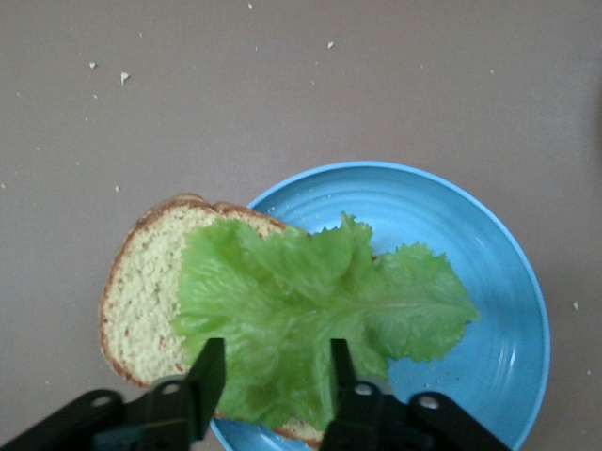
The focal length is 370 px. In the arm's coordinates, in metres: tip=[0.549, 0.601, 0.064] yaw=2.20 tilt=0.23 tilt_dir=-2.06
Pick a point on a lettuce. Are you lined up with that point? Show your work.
Lettuce: pixel (283, 293)
Going straight down, the gripper lands at: (285, 349)
Error right in the picture ≈ 0.000 m
Error up in the picture ≈ 0.027 m
Picture right, in the arm's axes = (cos(yaw), sin(yaw)) = (cos(2.20), sin(2.20)) = (-0.589, 0.808)
Picture up, in the arm's axes = (-sin(yaw), cos(yaw)) = (-0.808, -0.589)
Move = error right × picture right + error up × picture up = 0.000 × (-0.589, 0.808) + 0.027 × (-0.808, -0.589) = (-0.022, -0.016) m
New position = tip + move = (0.549, 0.601) + (-0.022, -0.016) = (0.527, 0.585) m
Distance to move = √((-0.022)² + (-0.016)²) = 0.027 m
Lined up (within 0.02 m)? 0.027 ≥ 0.02, so no
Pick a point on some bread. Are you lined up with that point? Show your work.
Bread: pixel (141, 347)
Going straight down, the gripper lands at: (285, 349)
Error right in the picture ≈ -0.075 m
Error up in the picture ≈ 0.000 m
Picture right, in the arm's axes = (cos(yaw), sin(yaw)) = (cos(2.20), sin(2.20)) = (-0.589, 0.808)
Picture up, in the arm's axes = (-sin(yaw), cos(yaw)) = (-0.808, -0.589)
Move = error right × picture right + error up × picture up = -0.075 × (-0.589, 0.808) + 0.000 × (-0.808, -0.589) = (0.044, -0.061) m
New position = tip + move = (0.549, 0.601) + (0.044, -0.061) = (0.593, 0.540) m
Distance to move = √(0.044² + (-0.061)²) = 0.075 m
Lined up (within 0.02 m)? 0.075 ≥ 0.02, so no
